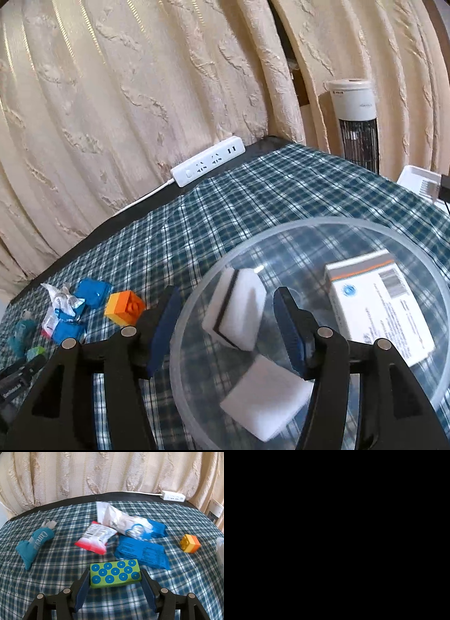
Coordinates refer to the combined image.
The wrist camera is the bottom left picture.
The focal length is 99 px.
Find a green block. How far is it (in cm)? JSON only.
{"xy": [115, 576], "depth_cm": 11.1}
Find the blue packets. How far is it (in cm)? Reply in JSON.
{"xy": [142, 555], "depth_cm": 16.1}
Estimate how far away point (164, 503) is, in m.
0.38
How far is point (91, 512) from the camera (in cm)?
28.1
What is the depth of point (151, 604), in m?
0.07
